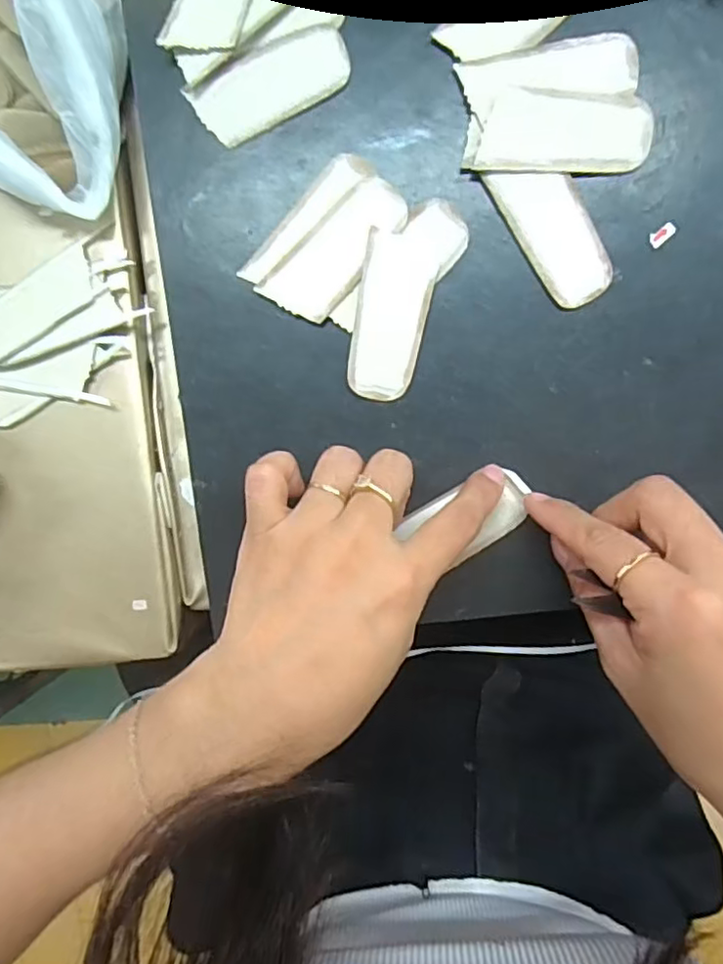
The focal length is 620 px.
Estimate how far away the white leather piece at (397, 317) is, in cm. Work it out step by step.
Edges: (409, 234), (370, 400)
Actual size ≈ 7.7 cm
Size in pixels = √((409 - 370)² + (400 - 234)²) = 171 px
Depth = focal length × actual size / size in pixels = 620 × 7.7 / 171 = 27.9 cm
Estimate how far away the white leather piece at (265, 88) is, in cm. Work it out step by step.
Edges: (200, 123), (345, 46)
Actual size ≈ 7.3 cm
Size in pixels = √((345 - 200)² + (123 - 46)²) = 164 px
Depth = focal length × actual size / size in pixels = 620 × 7.3 / 164 = 27.6 cm
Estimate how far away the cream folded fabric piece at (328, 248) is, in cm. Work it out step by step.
Edges: (284, 310), (400, 195)
Actual size ≈ 7.4 cm
Size in pixels = √((400 - 284)² + (310 - 195)²) = 163 px
Depth = focal length × actual size / size in pixels = 620 × 7.4 / 163 = 28.1 cm
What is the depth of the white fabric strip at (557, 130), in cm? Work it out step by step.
Edges: (470, 129), (653, 134)
Actual size ≈ 7.8 cm
Size in pixels = √((653 - 470)² + (134 - 129)²) = 183 px
Depth = focal length × actual size / size in pixels = 620 × 7.8 / 183 = 26.4 cm
